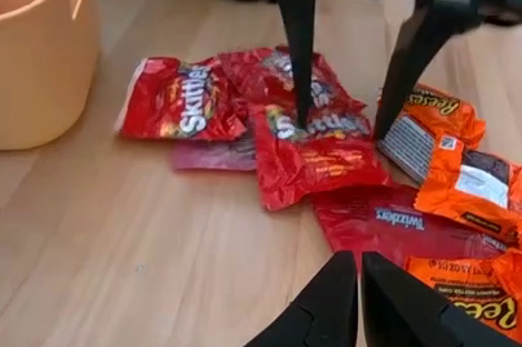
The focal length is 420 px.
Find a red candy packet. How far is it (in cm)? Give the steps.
Location: (178, 107)
Edge pixels: (127, 97), (233, 99)
Size in the image = √((233 − 127)² + (99 − 97)²) = 106 px
True size ≈ 6.0 cm
Depth = focal length × true size / size in the image = 420 × 6.0 / 106 = 23.8 cm
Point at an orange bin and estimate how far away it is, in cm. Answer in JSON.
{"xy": [0, 69], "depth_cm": 17.0}
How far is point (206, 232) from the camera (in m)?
0.204
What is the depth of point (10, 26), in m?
0.159
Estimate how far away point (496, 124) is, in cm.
29.4
